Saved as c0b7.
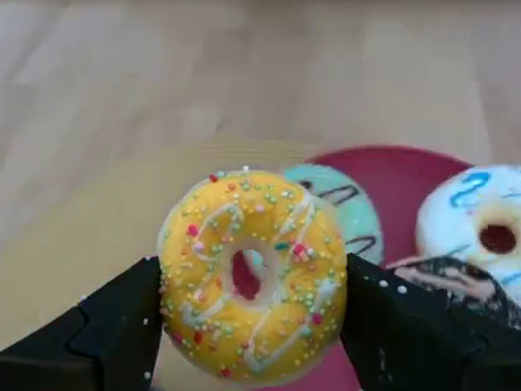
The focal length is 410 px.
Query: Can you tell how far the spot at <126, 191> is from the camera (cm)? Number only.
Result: 29.7
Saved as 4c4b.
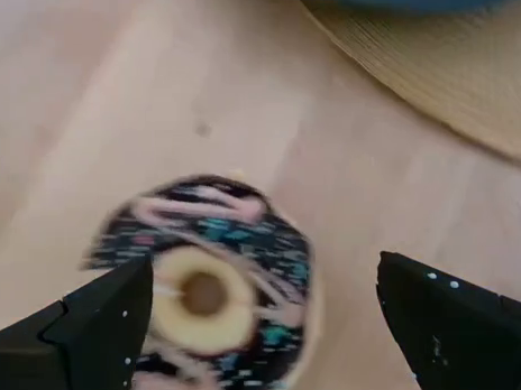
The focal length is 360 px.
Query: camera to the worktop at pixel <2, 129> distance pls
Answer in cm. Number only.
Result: 14.5
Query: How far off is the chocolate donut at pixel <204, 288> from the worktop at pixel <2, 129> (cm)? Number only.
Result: 11.3
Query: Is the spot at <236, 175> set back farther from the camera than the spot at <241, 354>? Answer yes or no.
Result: yes
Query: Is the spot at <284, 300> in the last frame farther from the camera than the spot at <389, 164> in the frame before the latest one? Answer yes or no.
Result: no
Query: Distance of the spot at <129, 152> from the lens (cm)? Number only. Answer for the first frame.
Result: 31.8
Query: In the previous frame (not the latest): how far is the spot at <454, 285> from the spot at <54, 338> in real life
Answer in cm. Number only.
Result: 19.7
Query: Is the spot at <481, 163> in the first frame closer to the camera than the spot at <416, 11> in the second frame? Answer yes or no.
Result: no
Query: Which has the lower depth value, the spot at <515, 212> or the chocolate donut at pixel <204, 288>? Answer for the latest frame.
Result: chocolate donut at pixel <204, 288>
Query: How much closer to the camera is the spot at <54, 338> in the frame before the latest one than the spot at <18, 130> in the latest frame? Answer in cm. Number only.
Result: 8.6
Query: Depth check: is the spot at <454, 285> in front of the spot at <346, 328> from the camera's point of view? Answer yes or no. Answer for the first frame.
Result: no
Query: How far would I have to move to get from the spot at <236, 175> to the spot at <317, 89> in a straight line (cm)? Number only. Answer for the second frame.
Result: 5.3
